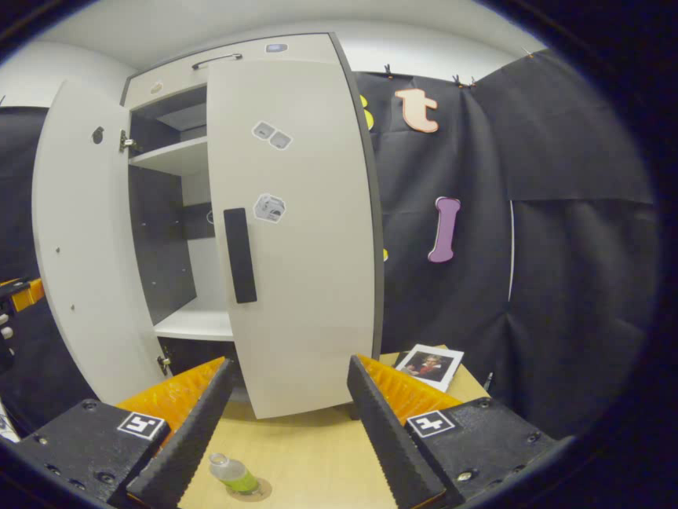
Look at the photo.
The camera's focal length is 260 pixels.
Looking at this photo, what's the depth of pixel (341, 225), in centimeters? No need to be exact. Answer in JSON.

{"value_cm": 36}

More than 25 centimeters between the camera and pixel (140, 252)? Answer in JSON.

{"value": true}

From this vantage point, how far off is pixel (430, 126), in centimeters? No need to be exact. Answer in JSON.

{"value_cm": 81}

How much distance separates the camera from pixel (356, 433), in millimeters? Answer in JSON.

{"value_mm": 482}

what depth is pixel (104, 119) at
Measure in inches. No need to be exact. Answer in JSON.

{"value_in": 9}

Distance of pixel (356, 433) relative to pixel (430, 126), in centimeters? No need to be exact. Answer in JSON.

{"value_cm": 114}

